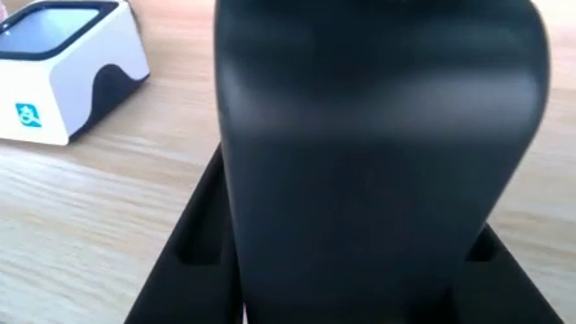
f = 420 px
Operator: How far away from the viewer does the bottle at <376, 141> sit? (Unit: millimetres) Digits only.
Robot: 47
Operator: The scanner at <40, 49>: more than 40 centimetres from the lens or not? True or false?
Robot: False.
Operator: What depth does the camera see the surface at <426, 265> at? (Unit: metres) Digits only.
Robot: 0.066
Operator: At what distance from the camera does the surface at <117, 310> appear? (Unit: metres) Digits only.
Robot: 0.175
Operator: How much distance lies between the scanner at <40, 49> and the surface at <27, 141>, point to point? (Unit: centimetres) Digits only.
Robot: 6.5
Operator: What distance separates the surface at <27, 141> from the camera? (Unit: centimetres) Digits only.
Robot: 28.6
